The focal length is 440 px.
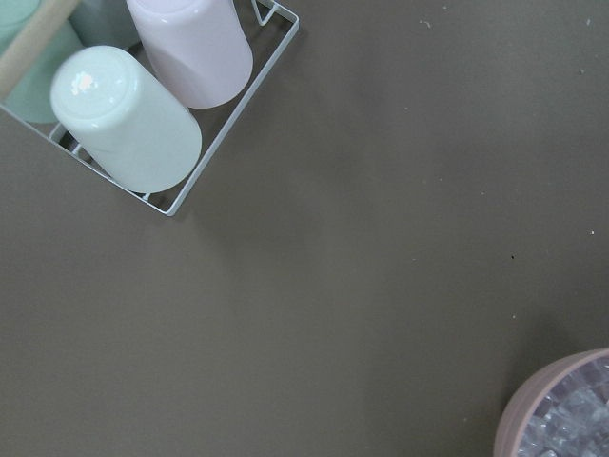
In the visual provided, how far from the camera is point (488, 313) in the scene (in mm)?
399

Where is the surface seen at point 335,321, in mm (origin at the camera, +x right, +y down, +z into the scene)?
(27, 81, 399)

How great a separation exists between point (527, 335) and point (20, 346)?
45.6 cm

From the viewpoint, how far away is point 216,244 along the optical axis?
410mm

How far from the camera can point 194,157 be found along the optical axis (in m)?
0.310

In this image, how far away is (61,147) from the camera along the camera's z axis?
0.421 metres

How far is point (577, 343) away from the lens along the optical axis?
1.294ft

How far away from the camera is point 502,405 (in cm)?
38.7

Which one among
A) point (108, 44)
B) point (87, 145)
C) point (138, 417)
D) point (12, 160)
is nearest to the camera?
point (87, 145)

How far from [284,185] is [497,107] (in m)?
0.220

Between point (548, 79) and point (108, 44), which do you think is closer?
point (108, 44)

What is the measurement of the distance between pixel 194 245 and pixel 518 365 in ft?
1.019

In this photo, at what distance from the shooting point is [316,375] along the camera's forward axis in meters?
0.392

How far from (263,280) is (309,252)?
0.163 feet

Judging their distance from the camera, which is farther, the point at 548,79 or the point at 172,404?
the point at 548,79

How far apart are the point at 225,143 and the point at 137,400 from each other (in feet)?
0.809

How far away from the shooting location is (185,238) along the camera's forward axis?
411mm

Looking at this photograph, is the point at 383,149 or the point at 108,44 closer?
the point at 108,44

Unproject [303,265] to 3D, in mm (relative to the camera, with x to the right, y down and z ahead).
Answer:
(-2, 31, 407)

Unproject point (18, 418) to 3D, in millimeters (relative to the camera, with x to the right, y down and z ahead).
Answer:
(-253, 165, 388)

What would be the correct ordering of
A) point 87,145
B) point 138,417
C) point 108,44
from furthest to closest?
point 138,417 > point 108,44 > point 87,145

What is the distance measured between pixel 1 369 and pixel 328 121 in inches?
14.80

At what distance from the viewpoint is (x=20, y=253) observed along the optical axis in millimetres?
410
